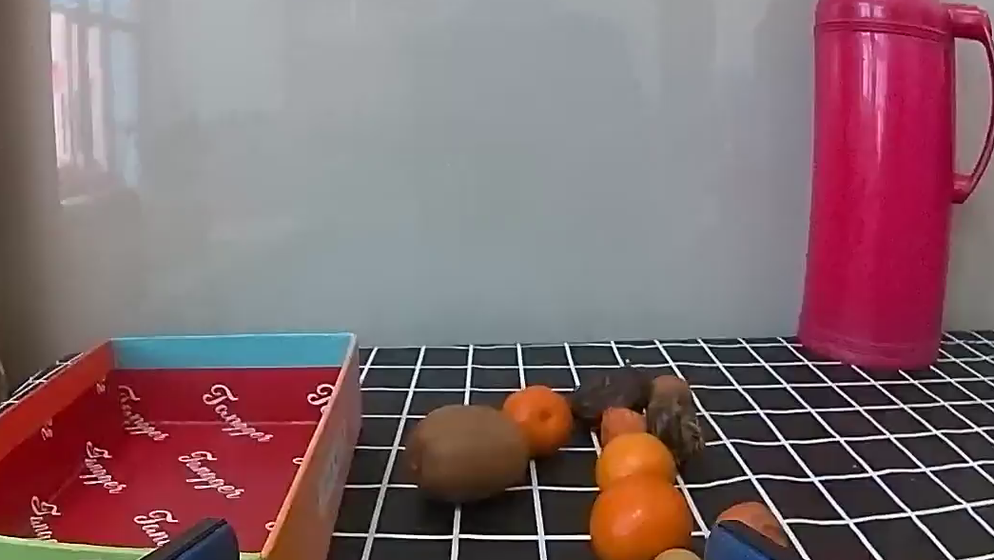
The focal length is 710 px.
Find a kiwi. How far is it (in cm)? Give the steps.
Position in the image: (461, 451)
Opposite edges: (408, 452), (528, 457)
Apparent size = √((528 - 408)² + (457 - 452)²) = 120 px
True size ≈ 5.8 cm
Distance from the camera = focal length · true size / apparent size = 710 · 5.8 / 120 = 34.3 cm
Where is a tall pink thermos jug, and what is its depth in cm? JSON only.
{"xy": [889, 185], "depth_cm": 47.7}
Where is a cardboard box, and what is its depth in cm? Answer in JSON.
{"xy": [144, 438], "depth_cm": 40.2}
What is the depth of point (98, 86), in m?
0.55
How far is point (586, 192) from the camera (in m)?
0.59
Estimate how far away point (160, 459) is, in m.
0.38
